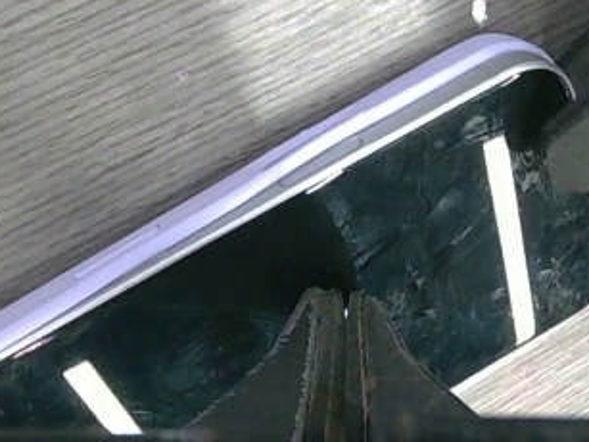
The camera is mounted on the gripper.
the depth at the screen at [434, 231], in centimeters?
15.6 centimeters
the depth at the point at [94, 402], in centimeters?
14.9 centimeters
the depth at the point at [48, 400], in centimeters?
14.6 centimeters
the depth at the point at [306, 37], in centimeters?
14.3 centimeters
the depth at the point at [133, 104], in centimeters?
13.9 centimeters
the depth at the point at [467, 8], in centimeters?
15.0 centimeters
